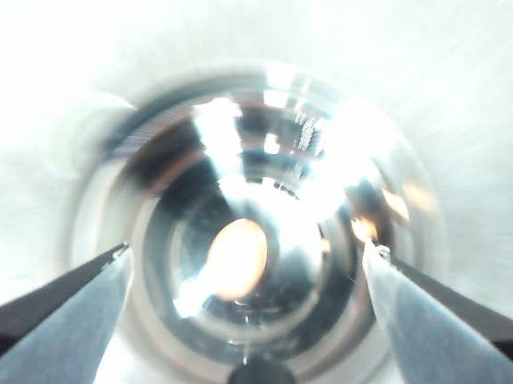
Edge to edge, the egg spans five centimetres.
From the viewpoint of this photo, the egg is thirty-four centimetres away.
